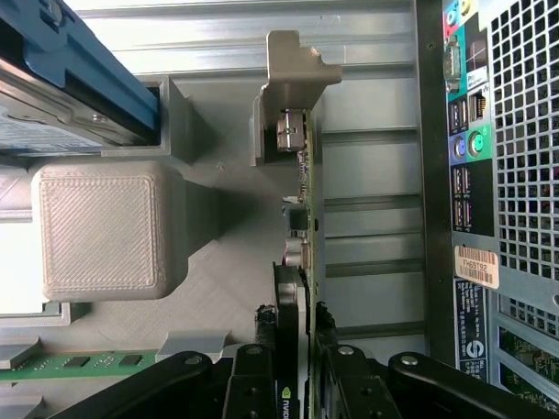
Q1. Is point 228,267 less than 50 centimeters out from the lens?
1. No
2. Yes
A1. 2.

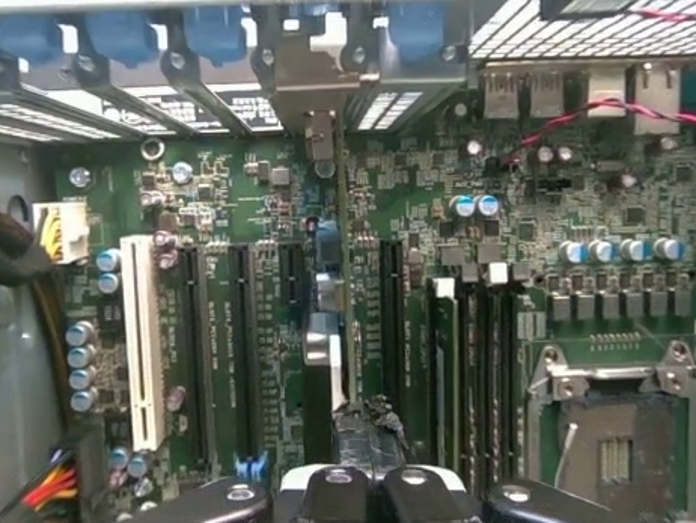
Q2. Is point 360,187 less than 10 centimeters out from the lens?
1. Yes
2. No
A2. 2.

